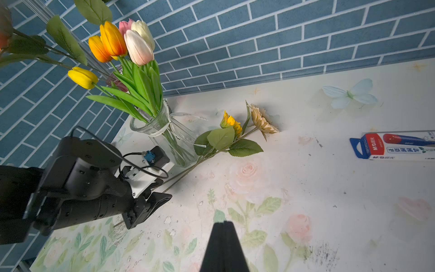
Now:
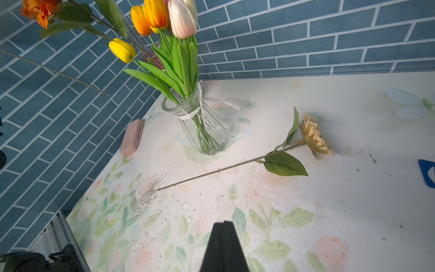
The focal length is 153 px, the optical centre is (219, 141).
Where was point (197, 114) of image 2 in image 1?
[167, 130]
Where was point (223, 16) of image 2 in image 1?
[182, 37]
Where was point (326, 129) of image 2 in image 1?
[282, 125]
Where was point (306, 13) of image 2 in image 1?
[251, 32]
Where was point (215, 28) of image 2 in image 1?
[175, 48]
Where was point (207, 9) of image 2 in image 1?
[166, 32]
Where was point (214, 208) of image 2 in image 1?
[195, 215]
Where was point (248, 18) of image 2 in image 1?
[204, 38]
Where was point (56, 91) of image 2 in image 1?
[6, 126]
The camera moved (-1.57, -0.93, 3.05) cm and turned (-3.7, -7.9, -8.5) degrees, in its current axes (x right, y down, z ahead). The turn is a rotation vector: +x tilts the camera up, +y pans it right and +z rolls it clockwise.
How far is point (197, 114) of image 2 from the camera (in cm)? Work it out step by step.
Match in image 1: (167, 130)
Lens distortion: small
Without the rotation = (167, 130) rotated by (3.7, 7.9, 8.5) degrees = (192, 115)
Disparity in x = 192 - 197 = -5 px, too small to triangulate
Depth: about 35.2 cm
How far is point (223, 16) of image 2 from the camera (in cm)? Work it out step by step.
Match in image 1: (182, 37)
Lens distortion: small, but non-square pixels can throw off triangulation
Depth: about 45.9 cm
